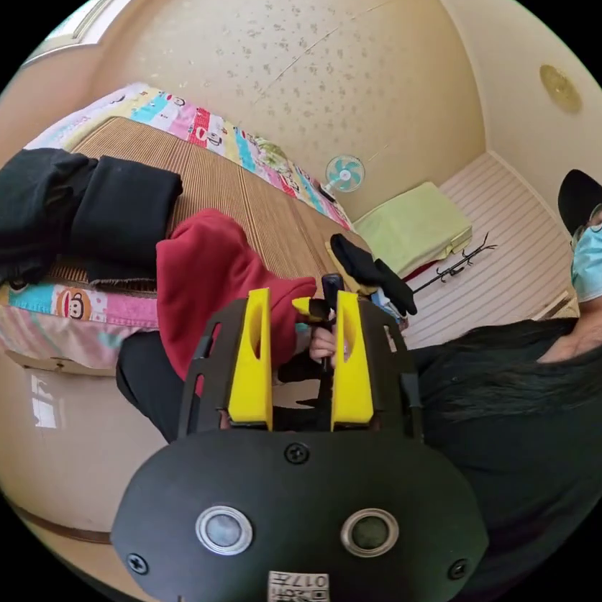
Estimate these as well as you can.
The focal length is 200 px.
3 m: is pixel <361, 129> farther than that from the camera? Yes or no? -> no
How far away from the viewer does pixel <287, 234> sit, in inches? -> 33.8 in
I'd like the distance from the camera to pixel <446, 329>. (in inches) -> 87.5 in
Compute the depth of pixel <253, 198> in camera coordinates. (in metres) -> 0.817 m
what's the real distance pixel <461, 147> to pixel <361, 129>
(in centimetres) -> 159.1 cm
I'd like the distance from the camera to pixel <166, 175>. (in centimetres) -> 36.7 cm
